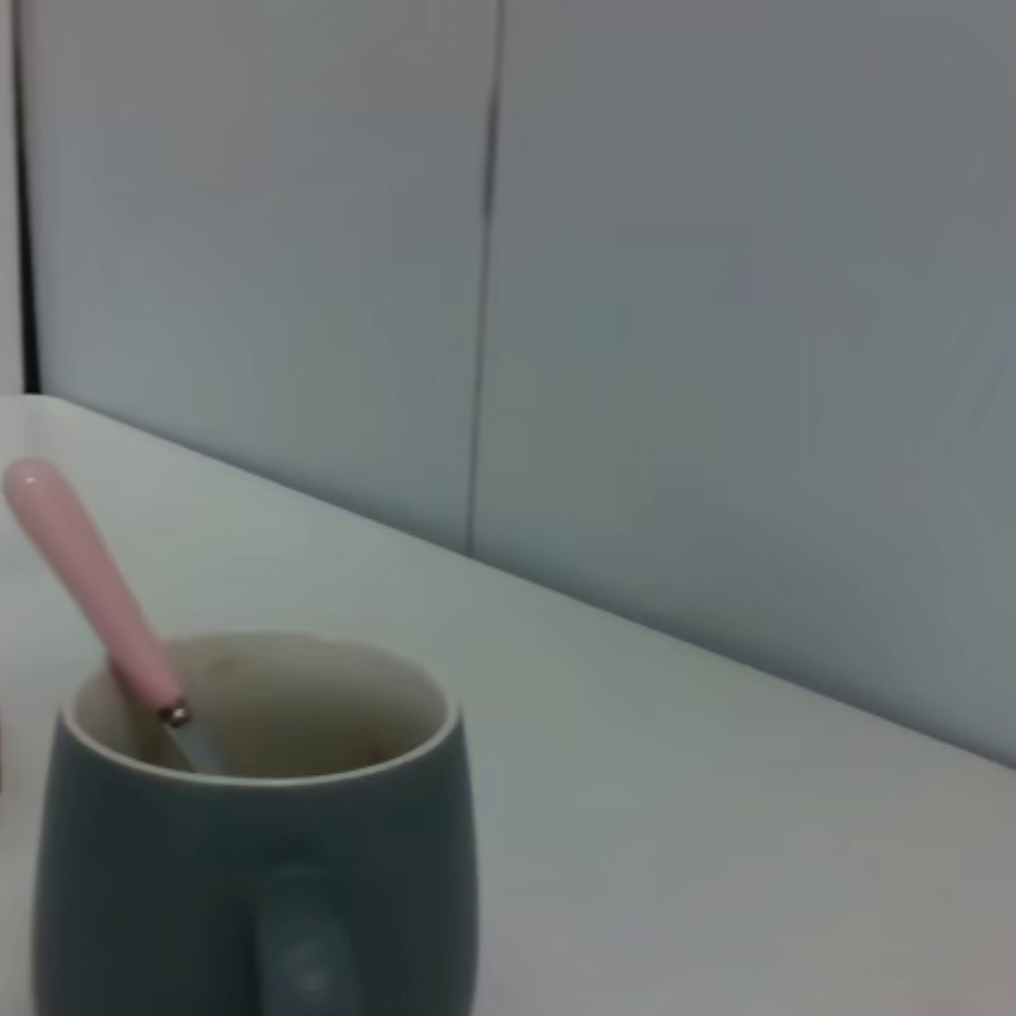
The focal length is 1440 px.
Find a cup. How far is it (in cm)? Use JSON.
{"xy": [253, 893], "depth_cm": 24.9}
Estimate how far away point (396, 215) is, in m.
0.664
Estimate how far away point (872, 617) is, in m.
0.521
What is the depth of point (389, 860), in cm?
25.8
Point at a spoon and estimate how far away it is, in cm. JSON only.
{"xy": [93, 579], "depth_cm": 29.6}
